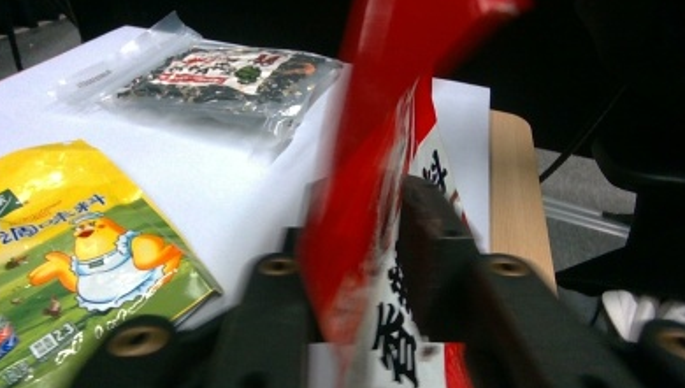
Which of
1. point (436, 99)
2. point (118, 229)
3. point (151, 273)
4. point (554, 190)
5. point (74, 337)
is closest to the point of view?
point (74, 337)

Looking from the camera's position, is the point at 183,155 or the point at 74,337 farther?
the point at 183,155

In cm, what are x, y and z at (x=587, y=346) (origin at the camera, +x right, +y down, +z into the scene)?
(3.5, 2.2, 5.5)

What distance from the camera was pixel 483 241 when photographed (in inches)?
10.94

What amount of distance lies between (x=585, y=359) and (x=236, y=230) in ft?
0.78

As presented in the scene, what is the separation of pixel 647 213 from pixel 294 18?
702mm

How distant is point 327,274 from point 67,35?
99.61 inches

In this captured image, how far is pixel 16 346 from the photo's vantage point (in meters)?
0.17

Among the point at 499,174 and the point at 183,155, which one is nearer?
the point at 183,155

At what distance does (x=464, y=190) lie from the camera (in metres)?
0.32

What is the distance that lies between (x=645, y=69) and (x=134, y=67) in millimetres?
480

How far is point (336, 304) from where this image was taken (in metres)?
0.07

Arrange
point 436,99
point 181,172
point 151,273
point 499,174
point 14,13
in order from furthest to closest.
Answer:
1. point 14,13
2. point 436,99
3. point 499,174
4. point 181,172
5. point 151,273

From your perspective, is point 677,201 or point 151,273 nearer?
point 151,273

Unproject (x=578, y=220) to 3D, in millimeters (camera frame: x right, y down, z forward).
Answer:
(760, 85, 1235)

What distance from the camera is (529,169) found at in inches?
14.95

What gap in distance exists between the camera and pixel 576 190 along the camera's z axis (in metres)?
1.33

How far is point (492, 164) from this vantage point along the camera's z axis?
1.241 feet

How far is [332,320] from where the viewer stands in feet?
0.23

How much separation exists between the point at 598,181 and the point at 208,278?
1.54 m

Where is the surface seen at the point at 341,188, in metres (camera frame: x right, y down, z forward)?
(0.000, -0.001, 0.081)

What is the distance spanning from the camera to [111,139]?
330 mm

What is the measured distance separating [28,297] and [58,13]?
2545 millimetres
